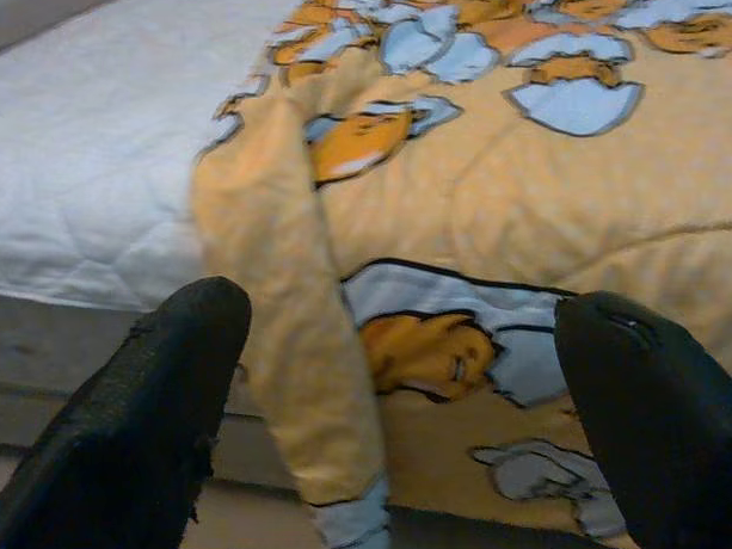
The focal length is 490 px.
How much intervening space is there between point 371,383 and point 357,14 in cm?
64.6

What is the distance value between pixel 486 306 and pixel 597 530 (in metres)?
0.373

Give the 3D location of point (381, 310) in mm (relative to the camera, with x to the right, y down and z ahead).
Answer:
(15, 35, 463)

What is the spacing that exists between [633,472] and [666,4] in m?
0.818

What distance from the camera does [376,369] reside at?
19.33 inches

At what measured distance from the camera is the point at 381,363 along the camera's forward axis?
0.485 metres

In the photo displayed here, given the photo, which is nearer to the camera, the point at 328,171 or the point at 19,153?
the point at 328,171

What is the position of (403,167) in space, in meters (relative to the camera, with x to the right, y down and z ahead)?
(0.036, -0.104, 0.476)

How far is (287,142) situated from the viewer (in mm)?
478

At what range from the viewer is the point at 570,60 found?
58.2 cm

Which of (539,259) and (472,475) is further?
(472,475)

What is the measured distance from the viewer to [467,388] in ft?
1.566

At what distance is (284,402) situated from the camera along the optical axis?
48.1 centimetres

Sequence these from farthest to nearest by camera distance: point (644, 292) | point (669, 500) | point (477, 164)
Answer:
point (477, 164) > point (644, 292) > point (669, 500)

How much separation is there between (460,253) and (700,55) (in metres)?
0.384

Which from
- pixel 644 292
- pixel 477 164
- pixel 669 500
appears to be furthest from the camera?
pixel 477 164

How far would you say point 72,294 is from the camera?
0.572 m

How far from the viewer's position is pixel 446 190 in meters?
0.454

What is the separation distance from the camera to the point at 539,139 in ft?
1.560

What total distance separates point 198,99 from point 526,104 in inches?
18.16

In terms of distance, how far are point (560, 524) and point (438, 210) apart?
1.469 ft

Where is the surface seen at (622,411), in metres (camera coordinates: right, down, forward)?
(0.040, 0.021, 0.077)

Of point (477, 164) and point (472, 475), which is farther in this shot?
point (472, 475)
